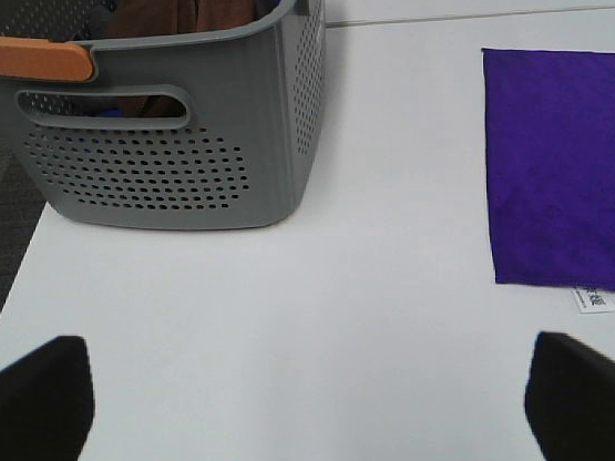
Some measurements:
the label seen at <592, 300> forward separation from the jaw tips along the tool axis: 26.0 cm
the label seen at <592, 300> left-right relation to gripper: right
